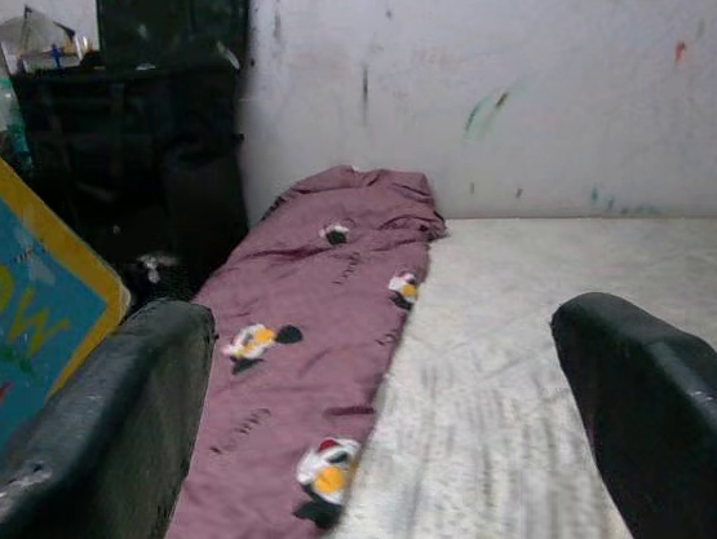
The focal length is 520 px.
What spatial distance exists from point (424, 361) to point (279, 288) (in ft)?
1.200

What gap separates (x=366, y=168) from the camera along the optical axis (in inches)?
57.44

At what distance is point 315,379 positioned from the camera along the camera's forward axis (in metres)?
0.779

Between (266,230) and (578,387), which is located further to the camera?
(266,230)

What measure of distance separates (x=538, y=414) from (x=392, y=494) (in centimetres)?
23.3

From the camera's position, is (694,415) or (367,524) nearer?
(694,415)

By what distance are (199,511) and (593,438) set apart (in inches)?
22.84

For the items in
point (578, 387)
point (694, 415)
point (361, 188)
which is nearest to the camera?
point (694, 415)

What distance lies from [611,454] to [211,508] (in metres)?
0.581

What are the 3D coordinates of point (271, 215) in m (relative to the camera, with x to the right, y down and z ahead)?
(-0.229, -0.143, 1.386)

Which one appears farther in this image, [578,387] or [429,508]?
[429,508]

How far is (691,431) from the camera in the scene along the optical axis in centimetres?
6.4

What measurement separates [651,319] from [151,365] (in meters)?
0.075

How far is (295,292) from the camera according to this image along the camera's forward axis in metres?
1.038

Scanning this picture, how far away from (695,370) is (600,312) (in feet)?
0.074

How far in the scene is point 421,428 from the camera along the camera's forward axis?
0.693 meters

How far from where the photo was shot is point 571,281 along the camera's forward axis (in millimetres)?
1034

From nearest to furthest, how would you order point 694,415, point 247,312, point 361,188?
point 694,415
point 247,312
point 361,188

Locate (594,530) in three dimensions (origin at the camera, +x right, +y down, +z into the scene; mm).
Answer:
(241, 266, 532)

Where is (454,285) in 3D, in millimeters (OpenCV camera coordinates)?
(194, 31, 1068)

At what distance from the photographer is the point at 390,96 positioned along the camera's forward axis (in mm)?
1372

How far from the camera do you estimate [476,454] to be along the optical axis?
2.103 feet

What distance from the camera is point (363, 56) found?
135.0 cm
